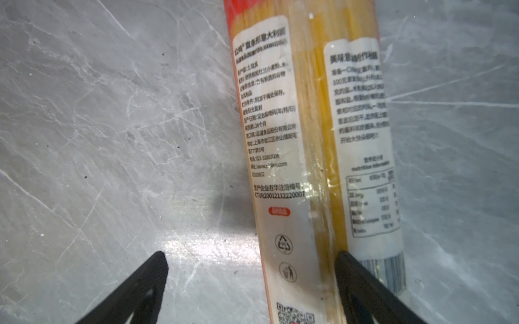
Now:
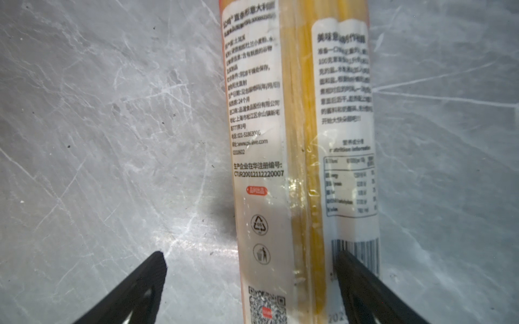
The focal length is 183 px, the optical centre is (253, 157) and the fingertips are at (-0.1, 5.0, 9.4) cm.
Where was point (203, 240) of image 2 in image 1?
[227, 259]
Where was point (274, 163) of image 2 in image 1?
[294, 184]
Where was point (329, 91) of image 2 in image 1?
[346, 110]
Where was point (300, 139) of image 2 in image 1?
[319, 159]
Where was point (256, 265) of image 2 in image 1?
[283, 282]
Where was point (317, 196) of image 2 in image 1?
[341, 216]
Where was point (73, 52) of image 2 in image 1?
[83, 84]
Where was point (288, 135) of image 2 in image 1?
[306, 156]
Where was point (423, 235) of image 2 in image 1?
[445, 239]
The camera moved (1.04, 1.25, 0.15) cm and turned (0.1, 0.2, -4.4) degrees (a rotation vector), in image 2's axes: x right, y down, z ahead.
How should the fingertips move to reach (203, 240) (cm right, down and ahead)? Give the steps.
Same point in image 1: (227, 259)
Lens distortion: small
Corrected for the turn = (227, 259) rotated by (-0.1, -0.2, 4.4) degrees = (219, 257)
Disparity in y = 257 - 240 = 17 px
Pixels from centre = 257 - 157 = 100 px
Depth = (focal length * move down - pixels from centre * move ahead) / disparity = (183 * 1.25 - 100 * 0.15) / 17 = (228.75 - 15) / 17 = 213.75 / 17 = 12.6 cm
Right of the camera ~ -3.4 cm
Down from the camera ~ 5.4 cm
Offset = (right, down, depth) - fingertips = (-3.4, 5.4, 12.6) - (-0.1, 5.0, 9.4) = (-3.3, 0.4, 3.2) cm
Between the fingers? no
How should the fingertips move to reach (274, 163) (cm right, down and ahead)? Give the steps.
Same point in image 1: (294, 184)
Lens distortion: small
Corrected for the turn = (294, 184) rotated by (-0.1, -0.2, 4.4) degrees = (291, 187)
Disparity in y = 187 - 163 = 24 px
Pixels from centre = 187 - 157 = 30 px
Depth = (focal length * move down - pixels from centre * move ahead) / disparity = (183 * 1.25 - 30 * 0.15) / 24 = (228.75 - 4.5) / 24 = 224.25 / 24 = 9.3 cm
Right of the camera = (x - centre x) * depth / focal length = (274 - 253) * 9.3 / 183 = 1.1 cm
Down from the camera = (y - centre y) * depth / focal length = (163 - 157) * 9.3 / 183 = 0.3 cm
Offset = (right, down, depth) - fingertips = (1.1, 0.3, 9.3) - (-0.1, 5.0, 9.4) = (1.2, -4.7, -0.1) cm
Between the fingers? no
